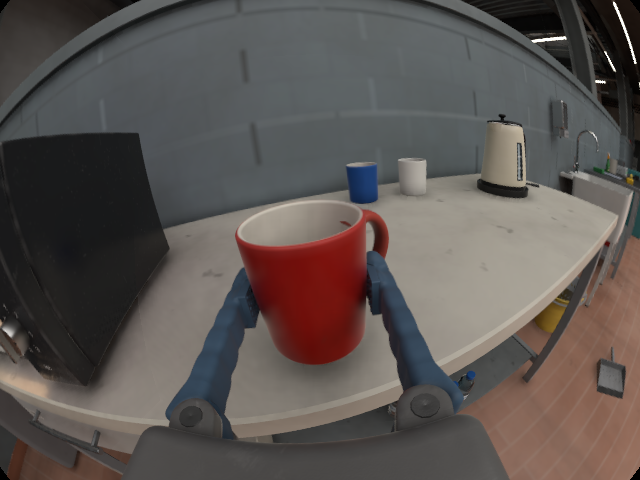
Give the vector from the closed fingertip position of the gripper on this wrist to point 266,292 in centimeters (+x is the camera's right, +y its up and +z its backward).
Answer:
(-2.2, 0.1, 4.9)

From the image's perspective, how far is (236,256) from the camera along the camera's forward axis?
0.40 metres

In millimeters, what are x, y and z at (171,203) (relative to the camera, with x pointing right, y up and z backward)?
(-462, 113, -630)

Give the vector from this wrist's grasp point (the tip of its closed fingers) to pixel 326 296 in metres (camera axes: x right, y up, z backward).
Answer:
(0.010, 0.000, 0.053)

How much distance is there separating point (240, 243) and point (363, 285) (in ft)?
0.25

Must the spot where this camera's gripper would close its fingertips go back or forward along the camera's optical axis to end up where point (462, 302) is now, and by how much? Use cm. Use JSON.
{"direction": "forward", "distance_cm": 4.9}

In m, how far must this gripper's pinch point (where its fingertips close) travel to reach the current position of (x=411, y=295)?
0.14

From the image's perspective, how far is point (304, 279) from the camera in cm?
11.5

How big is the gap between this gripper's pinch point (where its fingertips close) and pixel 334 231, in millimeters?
40

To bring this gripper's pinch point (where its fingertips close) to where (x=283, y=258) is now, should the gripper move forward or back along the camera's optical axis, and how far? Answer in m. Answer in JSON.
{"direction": "back", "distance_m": 0.065}

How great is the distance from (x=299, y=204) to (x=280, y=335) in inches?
3.73

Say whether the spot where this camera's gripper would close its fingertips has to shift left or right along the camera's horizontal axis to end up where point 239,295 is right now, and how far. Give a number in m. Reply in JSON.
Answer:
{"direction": "left", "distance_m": 0.043}

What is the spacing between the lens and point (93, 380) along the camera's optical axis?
147mm

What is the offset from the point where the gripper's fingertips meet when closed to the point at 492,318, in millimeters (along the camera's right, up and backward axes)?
(186, -52, -17)

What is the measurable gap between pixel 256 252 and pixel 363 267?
6.2 cm

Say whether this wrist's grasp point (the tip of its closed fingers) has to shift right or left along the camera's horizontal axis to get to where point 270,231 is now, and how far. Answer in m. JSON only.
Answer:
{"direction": "left", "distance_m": 0.030}

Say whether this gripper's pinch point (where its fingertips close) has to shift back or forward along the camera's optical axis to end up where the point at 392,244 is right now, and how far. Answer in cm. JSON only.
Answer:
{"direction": "forward", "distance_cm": 19.5}

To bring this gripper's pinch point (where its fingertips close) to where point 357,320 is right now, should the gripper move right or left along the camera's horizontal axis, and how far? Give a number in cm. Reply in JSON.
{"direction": "right", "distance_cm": 3.1}

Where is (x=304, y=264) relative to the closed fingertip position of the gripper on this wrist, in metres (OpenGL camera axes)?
(0.000, 0.018, 0.063)

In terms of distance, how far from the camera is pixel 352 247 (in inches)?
4.73
